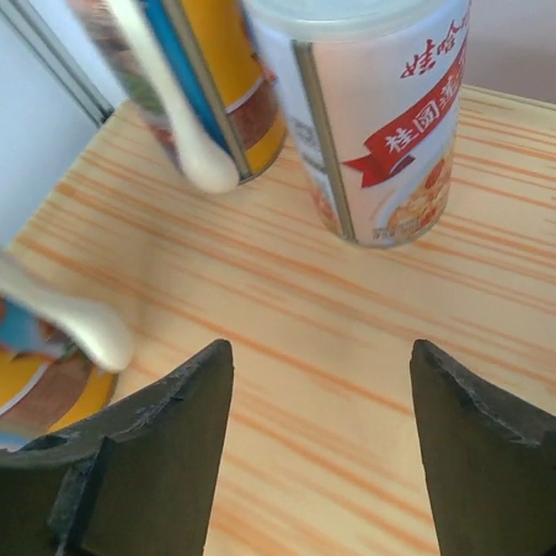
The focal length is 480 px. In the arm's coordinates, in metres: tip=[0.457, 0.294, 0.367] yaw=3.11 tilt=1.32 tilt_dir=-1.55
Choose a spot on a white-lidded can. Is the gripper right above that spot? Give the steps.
White-lidded can: pixel (367, 70)
Spot straight below the gripper: (344, 386)
Error right in the image ≈ 0.022 m
Error up in the image ≈ 0.062 m
Image right, in the arm's axes = (cos(yaw), sin(yaw)) = (cos(3.11), sin(3.11)) = (-1.000, 0.032)
Image up, in the arm's axes = (-sin(yaw), cos(yaw)) = (-0.032, -1.000)
Move = error right × image right + error up × image up = 0.022 × (-1.000, 0.032) + 0.062 × (-0.032, -1.000) = (-0.024, -0.061) m
Goal = tip + move = (0.457, 0.294) + (-0.024, -0.061) = (0.433, 0.233) m
Length of the move = √((-0.024)² + (-0.061)²) = 0.066 m
Lined up (within 0.02 m)? 0.066 ≥ 0.02, so no
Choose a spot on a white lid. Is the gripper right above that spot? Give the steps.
White lid: pixel (304, 19)
Spot straight below the gripper: (344, 386)
Error right in the image ≈ 0.008 m, after correcting for the viewing angle (in raw pixels, the point is left of the landing spot)
Error up in the image ≈ 0.067 m
Image right, in the arm's axes = (cos(yaw), sin(yaw)) = (cos(3.11), sin(3.11)) = (-1.000, 0.032)
Image up, in the arm's axes = (-sin(yaw), cos(yaw)) = (-0.032, -1.000)
Move = error right × image right + error up × image up = 0.008 × (-1.000, 0.032) + 0.067 × (-0.032, -1.000) = (-0.010, -0.067) m
Goal = tip + move = (0.457, 0.294) + (-0.010, -0.067) = (0.447, 0.227) m
Length of the move = √((-0.010)² + (-0.067)²) = 0.068 m
Lined up (within 0.02 m)? 0.068 ≥ 0.02, so no
